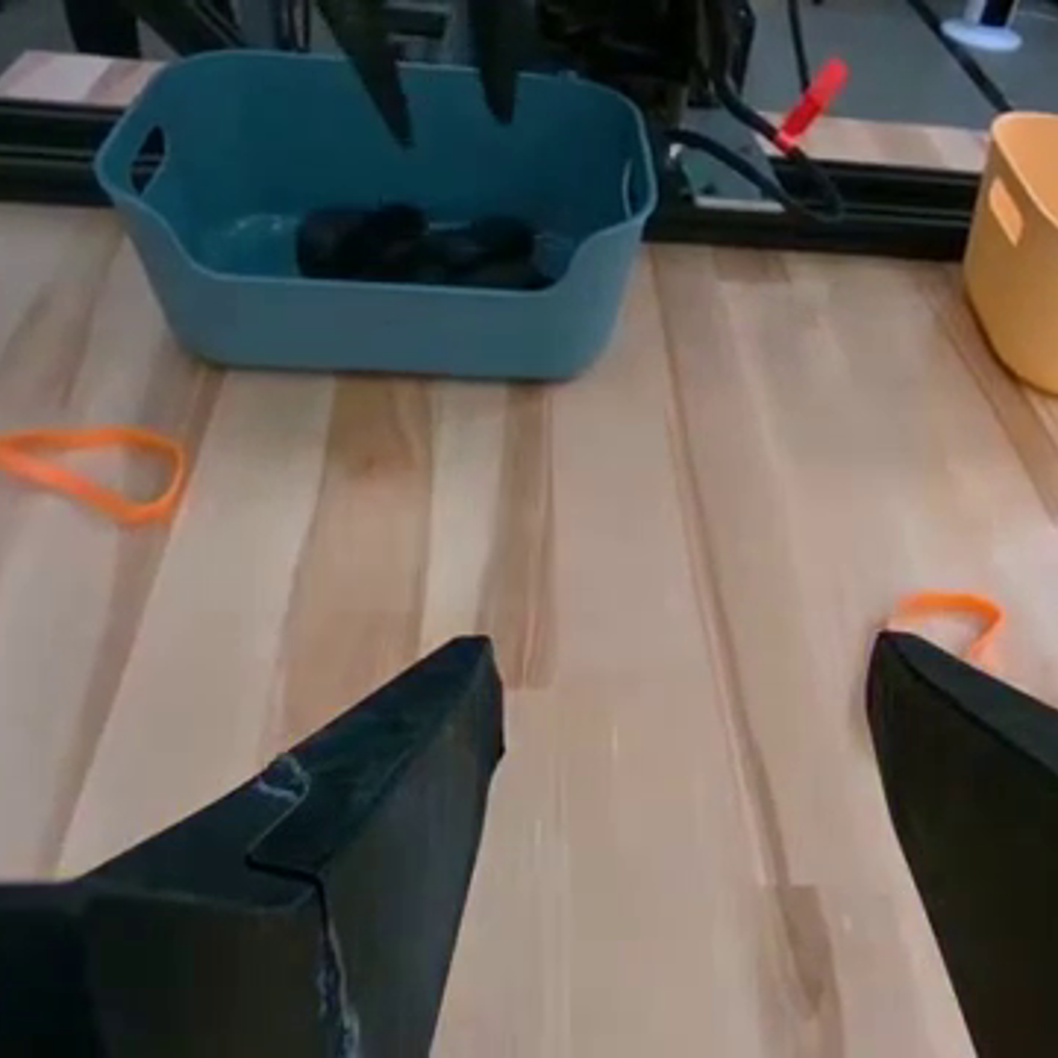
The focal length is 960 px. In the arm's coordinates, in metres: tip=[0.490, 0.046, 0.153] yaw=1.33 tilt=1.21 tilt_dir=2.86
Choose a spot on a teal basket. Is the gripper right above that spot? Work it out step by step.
Teal basket: at (260, 121)
Spot straight below the gripper: below the image
Gap right in the image ≈ -0.163 m
Gap up in the image ≈ 0.373 m
Image right, in the arm's axes = (cos(yaw), sin(yaw)) = (cos(1.33), sin(1.33)) = (0.238, 0.971)
Image up, in the arm's axes = (-sin(yaw), cos(yaw)) = (-0.971, 0.238)
Move = gap right · image right + gap up · image up = -0.163 · (0.238, 0.971) + 0.373 · (-0.971, 0.238) = (-0.401, -0.069) m
New position = tip + move = (0.490, 0.046) + (-0.401, -0.069) = (0.089, -0.023) m
Distance to move = √((-0.401)² + (-0.069)²) = 0.407 m
Lined up (within 0.02 m)? 0.407 ≥ 0.02, so no
